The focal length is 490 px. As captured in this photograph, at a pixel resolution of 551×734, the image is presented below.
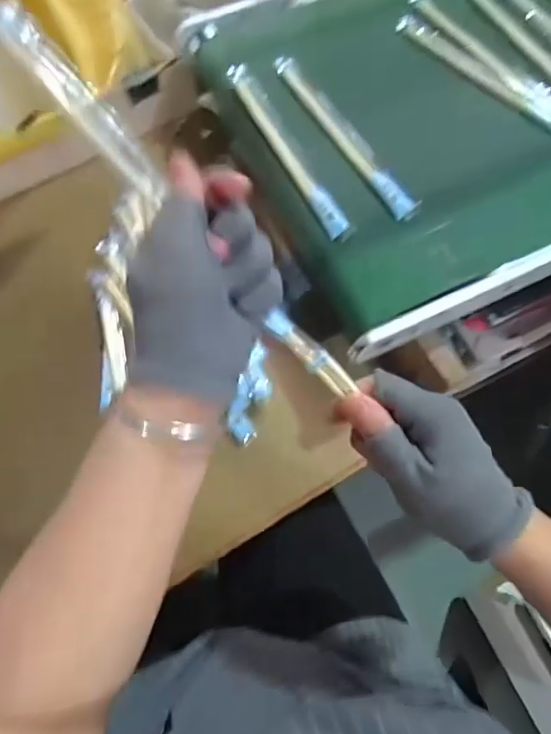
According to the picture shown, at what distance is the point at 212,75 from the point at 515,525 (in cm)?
52.3

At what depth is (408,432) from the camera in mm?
291

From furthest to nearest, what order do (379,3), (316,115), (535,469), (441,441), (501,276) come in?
(535,469) → (379,3) → (316,115) → (501,276) → (441,441)

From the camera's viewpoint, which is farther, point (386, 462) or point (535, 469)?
point (535, 469)

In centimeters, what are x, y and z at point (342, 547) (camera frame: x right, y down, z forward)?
(7.2, 19.5, 53.0)

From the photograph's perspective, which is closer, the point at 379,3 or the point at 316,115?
the point at 316,115

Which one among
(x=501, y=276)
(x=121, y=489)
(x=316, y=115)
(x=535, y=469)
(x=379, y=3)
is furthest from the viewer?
(x=535, y=469)

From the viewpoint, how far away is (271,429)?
50.9 centimetres

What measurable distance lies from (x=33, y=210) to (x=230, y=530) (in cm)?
46.2

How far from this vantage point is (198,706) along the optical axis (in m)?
0.411

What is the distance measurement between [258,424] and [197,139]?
38.4 centimetres

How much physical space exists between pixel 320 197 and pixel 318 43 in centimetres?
26.2

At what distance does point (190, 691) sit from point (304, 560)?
15.9cm

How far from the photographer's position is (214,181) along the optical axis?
262 millimetres

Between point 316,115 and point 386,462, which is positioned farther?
point 316,115

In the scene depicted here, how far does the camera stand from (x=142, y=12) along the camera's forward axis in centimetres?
78.9

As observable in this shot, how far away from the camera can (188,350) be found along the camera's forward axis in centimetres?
23.7

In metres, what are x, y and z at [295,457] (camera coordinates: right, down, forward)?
(0.021, 0.094, 0.510)

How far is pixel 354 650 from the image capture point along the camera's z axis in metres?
0.436

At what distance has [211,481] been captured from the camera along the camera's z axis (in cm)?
49.0

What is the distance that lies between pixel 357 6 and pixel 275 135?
0.216 meters

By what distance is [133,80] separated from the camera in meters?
0.567

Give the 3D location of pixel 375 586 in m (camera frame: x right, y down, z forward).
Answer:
(0.108, 0.237, 0.528)
